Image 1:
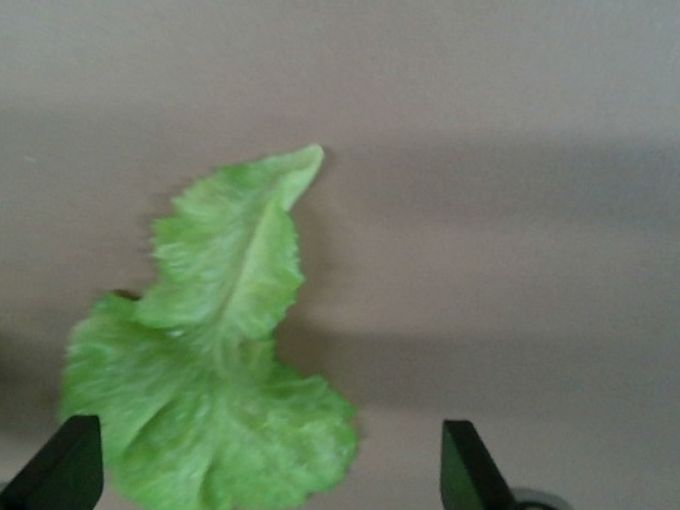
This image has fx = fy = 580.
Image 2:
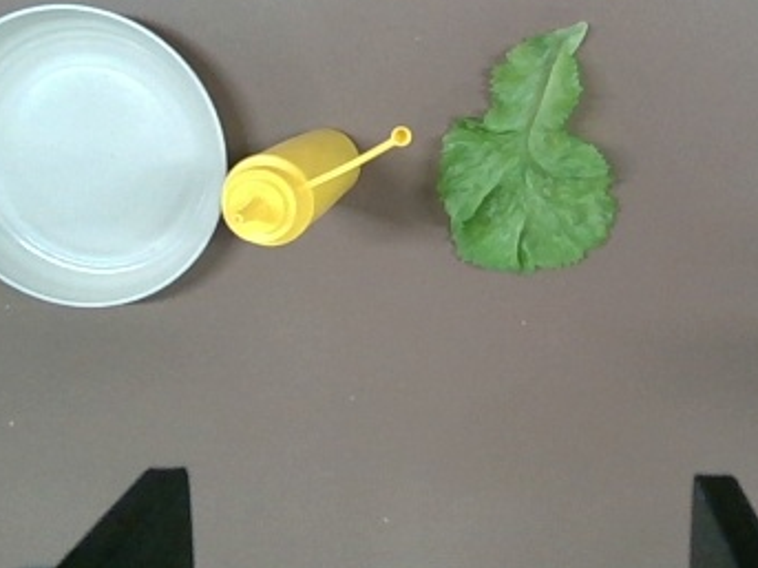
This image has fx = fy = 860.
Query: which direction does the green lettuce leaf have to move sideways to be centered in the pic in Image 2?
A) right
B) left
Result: B) left
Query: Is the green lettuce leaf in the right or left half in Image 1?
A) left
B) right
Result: A) left
